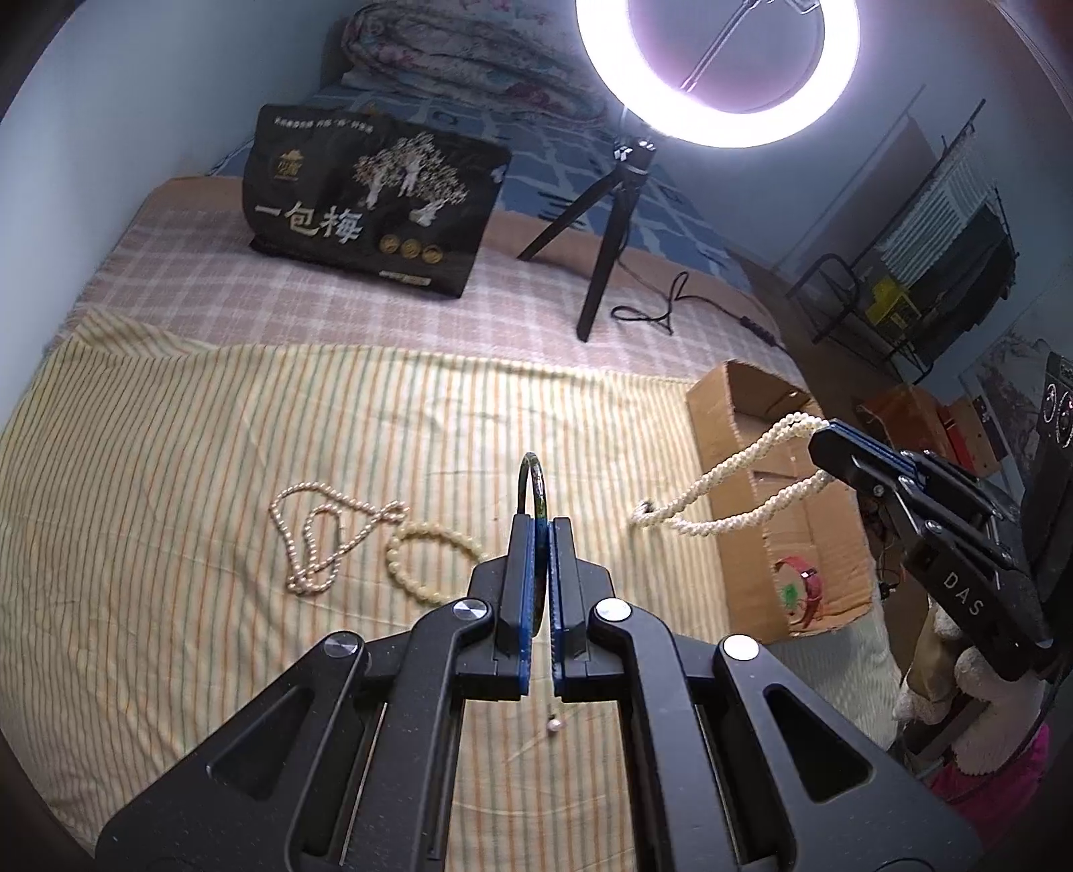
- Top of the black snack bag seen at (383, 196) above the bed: 134mm
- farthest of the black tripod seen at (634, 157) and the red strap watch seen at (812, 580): the black tripod
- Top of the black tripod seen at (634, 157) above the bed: 176mm
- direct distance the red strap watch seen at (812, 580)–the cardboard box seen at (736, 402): 215mm
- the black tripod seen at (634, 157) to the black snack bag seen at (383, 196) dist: 218mm
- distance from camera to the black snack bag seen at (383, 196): 287mm
